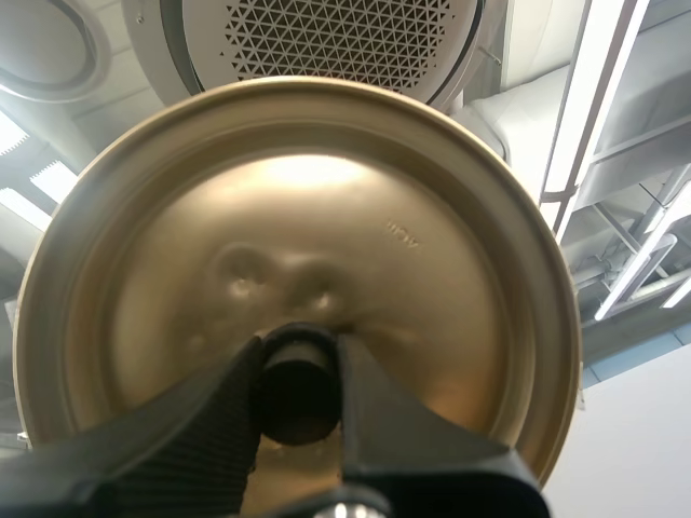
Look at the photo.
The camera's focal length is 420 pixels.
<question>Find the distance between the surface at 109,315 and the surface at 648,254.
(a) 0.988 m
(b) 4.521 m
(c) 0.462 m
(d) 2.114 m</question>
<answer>b</answer>
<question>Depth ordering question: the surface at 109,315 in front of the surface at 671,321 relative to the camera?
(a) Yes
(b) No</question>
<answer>a</answer>
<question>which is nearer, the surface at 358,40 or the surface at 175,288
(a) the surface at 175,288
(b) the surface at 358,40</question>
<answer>a</answer>
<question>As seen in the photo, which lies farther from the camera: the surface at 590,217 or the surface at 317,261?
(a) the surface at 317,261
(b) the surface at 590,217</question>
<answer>b</answer>
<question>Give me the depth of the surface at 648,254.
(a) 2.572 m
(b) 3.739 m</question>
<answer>b</answer>
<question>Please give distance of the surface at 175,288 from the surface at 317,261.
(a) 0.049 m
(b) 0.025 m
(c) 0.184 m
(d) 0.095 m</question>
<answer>a</answer>
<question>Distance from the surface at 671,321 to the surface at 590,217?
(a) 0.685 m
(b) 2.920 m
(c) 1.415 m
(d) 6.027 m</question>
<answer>b</answer>
